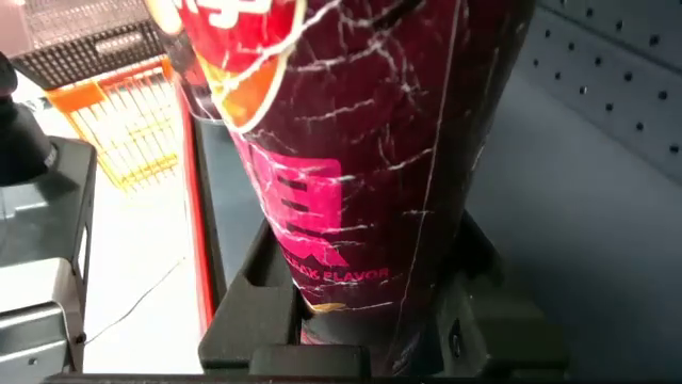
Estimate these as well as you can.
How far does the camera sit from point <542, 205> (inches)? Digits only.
8.9
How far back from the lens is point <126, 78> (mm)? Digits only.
624
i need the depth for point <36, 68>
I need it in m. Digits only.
0.551
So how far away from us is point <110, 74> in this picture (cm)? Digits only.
60.7
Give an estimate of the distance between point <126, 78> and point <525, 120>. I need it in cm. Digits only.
65.4
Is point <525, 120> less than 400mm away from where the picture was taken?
yes
